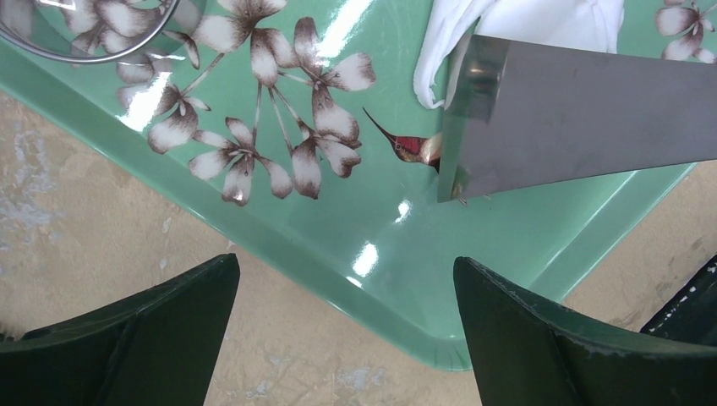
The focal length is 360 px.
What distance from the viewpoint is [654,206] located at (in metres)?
0.219

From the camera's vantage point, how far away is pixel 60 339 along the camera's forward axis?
0.067m

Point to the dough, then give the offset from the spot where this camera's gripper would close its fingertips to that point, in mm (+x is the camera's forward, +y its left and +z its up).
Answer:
(540,20), offset (26, -93, 114)

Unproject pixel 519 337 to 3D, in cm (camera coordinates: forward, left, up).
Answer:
(8.7, -3.7, -3.2)

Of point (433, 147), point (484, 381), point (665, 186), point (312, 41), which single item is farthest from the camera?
point (665, 186)

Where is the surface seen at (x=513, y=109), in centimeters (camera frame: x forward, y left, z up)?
(17.5, -7.2, 4.7)

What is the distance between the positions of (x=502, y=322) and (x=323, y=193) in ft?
0.388

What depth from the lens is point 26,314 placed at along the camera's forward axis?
19.3 cm

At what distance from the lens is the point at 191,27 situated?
161 mm

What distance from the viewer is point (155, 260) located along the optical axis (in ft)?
0.636

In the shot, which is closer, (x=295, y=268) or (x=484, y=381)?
(x=484, y=381)

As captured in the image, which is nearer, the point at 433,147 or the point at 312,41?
the point at 312,41

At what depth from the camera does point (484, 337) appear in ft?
0.368

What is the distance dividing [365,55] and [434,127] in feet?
0.164

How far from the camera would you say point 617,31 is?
0.182 metres

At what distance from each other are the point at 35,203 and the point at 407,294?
0.658 ft

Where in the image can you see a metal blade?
(584, 109)

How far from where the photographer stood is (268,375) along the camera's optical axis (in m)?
0.224

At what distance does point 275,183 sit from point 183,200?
4.6 cm
